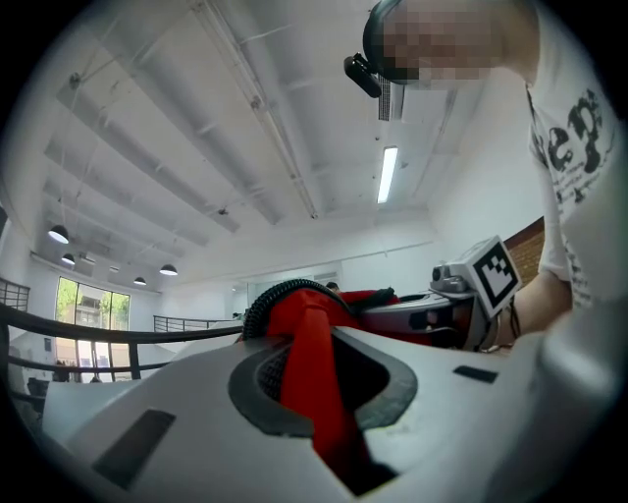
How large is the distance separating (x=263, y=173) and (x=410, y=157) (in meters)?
3.006

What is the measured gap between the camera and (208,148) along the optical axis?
193.5 cm

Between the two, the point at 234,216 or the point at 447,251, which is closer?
the point at 447,251

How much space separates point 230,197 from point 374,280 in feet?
13.395

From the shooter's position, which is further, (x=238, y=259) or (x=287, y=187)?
(x=238, y=259)

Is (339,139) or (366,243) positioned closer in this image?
(339,139)

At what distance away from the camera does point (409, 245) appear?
337.7 cm

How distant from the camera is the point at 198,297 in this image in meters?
4.410

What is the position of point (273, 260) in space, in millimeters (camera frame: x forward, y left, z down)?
(4069, 1183, 263)

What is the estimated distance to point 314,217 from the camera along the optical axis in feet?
13.290

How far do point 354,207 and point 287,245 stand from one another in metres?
2.170

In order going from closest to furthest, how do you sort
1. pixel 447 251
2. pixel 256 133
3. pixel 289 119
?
pixel 289 119 → pixel 256 133 → pixel 447 251

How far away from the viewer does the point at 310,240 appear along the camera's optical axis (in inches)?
157.89

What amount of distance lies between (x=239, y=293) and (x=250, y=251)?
2.685 meters

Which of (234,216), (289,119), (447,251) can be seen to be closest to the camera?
(289,119)

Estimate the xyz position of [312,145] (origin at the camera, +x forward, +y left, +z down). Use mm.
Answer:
(2277, 49, -1854)

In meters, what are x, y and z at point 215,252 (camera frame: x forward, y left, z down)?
(4.530, 3.432, 0.051)

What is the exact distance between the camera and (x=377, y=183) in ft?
10.366

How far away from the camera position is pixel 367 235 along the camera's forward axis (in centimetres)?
370.3

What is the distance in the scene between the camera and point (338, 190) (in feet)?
11.020

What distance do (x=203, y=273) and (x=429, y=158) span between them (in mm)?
7001

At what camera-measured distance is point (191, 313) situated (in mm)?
4342

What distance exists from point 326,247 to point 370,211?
5.125 feet
